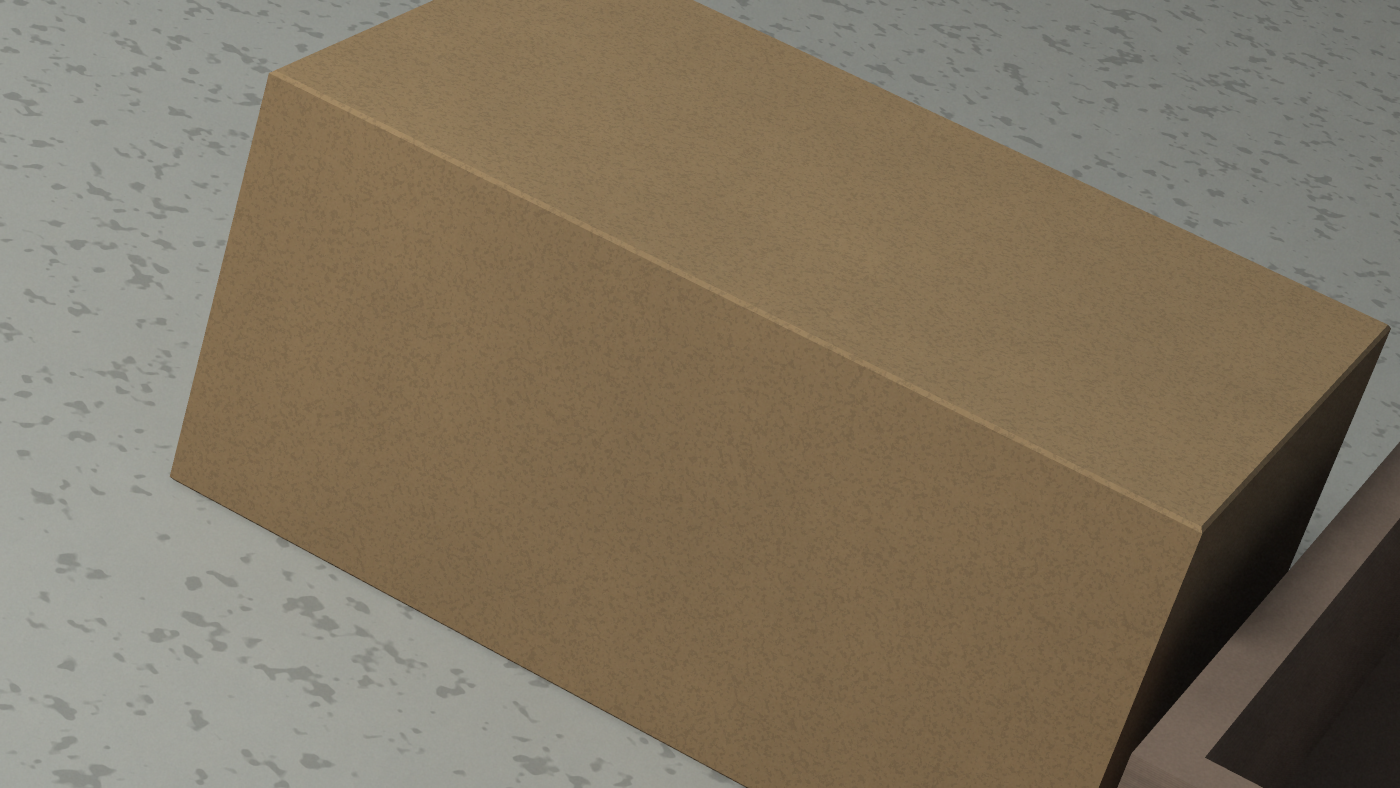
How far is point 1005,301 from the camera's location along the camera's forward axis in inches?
28.03

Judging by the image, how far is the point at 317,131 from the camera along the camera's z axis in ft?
2.327

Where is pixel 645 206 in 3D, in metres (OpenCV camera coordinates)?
(-0.011, -0.037, 0.703)

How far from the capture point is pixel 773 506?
690mm

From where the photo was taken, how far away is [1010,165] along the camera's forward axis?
0.773 meters

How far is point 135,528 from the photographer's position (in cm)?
73.4

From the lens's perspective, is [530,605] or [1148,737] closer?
[1148,737]

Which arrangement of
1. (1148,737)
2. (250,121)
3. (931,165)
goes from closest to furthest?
(1148,737) < (931,165) < (250,121)

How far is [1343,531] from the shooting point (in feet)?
2.353

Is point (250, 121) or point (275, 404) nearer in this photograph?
point (275, 404)

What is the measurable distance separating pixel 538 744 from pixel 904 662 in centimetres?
7.6

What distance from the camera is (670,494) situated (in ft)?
2.295

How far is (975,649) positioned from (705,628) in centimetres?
5.8

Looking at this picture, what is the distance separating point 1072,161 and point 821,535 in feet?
1.247

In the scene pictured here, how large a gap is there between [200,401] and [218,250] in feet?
0.367

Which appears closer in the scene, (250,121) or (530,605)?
(530,605)

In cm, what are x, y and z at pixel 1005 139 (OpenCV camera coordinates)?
(8.9, -7.4, 104.5)

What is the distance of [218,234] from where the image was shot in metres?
0.856

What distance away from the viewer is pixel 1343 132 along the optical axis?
1128mm

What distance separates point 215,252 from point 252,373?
0.118m

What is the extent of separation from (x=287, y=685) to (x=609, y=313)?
0.097 m

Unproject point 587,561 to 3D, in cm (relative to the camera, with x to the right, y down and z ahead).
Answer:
(-2.2, 3.3, 71.3)

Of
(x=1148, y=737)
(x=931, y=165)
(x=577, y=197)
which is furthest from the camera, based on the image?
(x=931, y=165)
